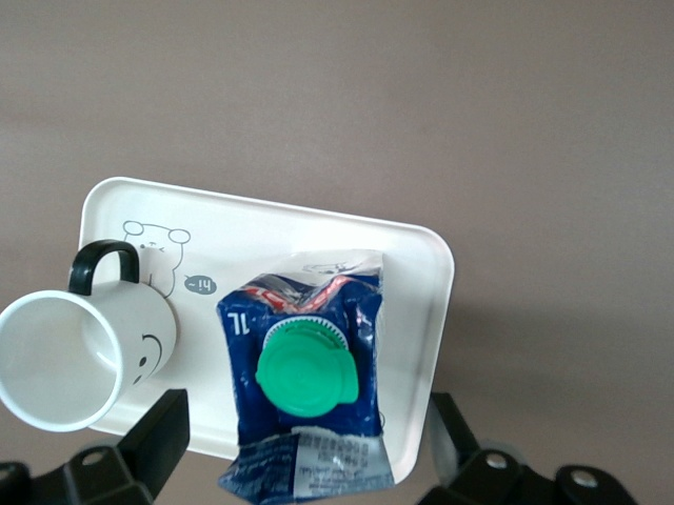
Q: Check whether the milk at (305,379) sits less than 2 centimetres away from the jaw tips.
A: No
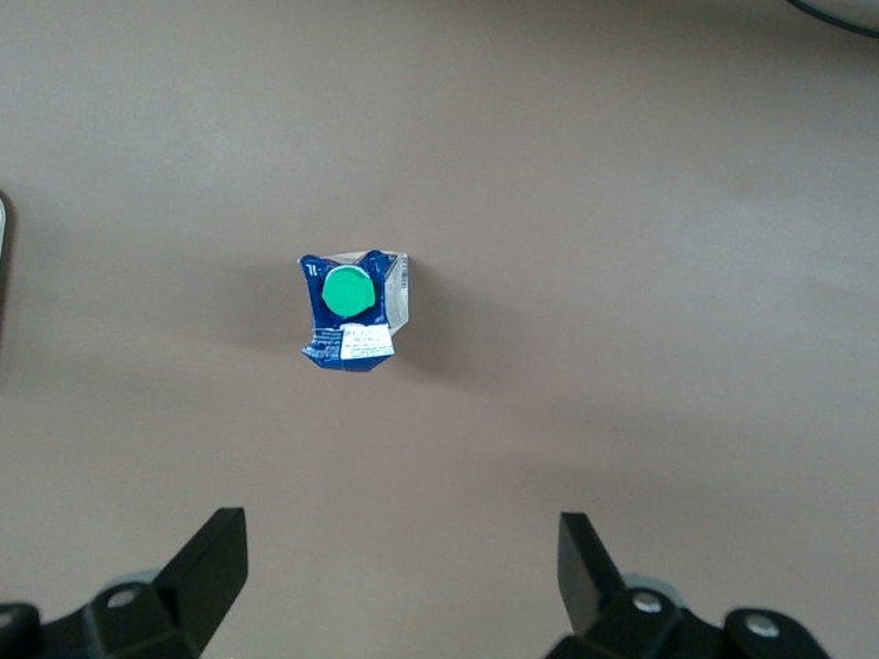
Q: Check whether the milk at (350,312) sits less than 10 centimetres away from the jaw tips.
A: No
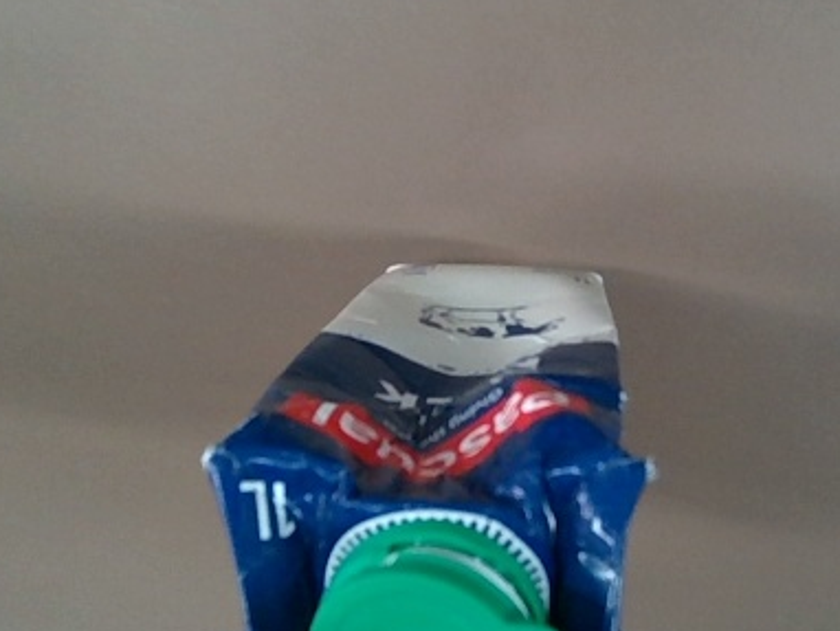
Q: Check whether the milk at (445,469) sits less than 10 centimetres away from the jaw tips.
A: Yes
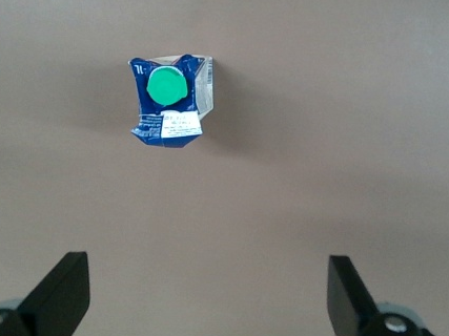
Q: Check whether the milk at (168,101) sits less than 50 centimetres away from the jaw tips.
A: Yes
